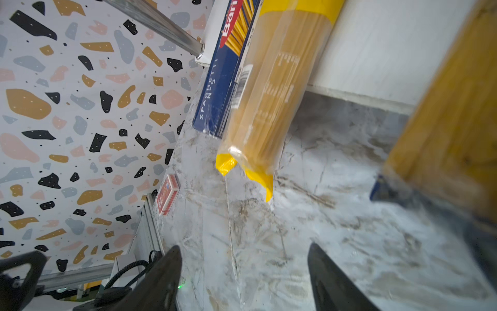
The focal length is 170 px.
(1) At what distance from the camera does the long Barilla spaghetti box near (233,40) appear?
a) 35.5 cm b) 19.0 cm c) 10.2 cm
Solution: b) 19.0 cm
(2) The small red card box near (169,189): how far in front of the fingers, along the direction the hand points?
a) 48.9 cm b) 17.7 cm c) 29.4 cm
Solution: c) 29.4 cm
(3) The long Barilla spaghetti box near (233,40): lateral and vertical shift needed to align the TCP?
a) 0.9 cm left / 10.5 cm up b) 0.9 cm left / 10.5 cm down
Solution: a) 0.9 cm left / 10.5 cm up
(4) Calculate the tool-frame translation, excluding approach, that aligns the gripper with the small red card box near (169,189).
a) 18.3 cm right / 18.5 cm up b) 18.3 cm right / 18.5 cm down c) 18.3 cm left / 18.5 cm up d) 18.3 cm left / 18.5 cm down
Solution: d) 18.3 cm left / 18.5 cm down
